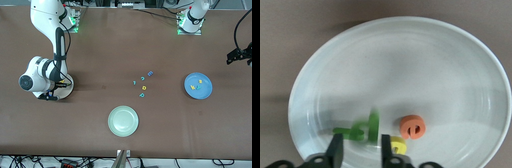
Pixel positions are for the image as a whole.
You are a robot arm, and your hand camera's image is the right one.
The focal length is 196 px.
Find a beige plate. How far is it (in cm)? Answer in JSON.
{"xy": [399, 64], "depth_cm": 17.6}
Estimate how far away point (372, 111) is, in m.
0.196
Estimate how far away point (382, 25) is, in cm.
15.0
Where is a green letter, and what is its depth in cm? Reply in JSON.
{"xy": [373, 125], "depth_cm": 19.7}
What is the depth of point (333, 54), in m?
0.162
